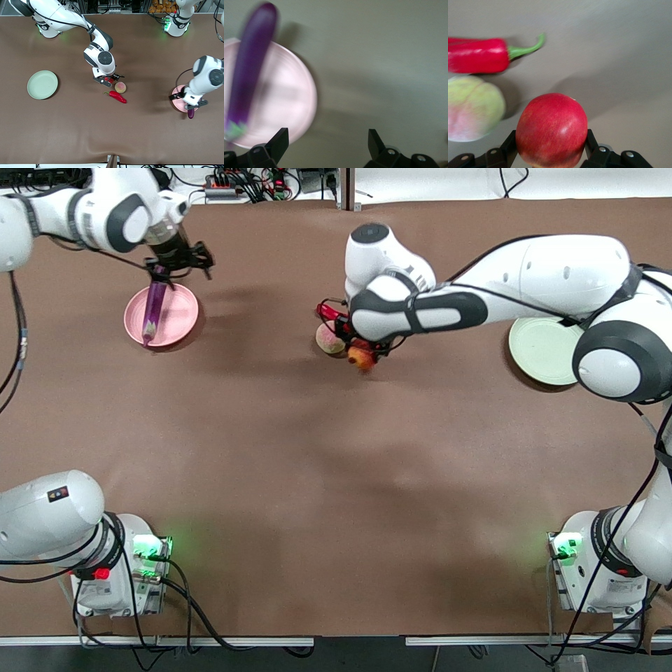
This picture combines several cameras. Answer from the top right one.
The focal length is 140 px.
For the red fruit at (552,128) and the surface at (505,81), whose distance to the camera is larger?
the surface at (505,81)
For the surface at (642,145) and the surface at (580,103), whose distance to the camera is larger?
the surface at (642,145)
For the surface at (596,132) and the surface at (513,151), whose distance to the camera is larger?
the surface at (596,132)
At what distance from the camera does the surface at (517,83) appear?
19.5 cm
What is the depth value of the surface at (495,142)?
21.7 cm
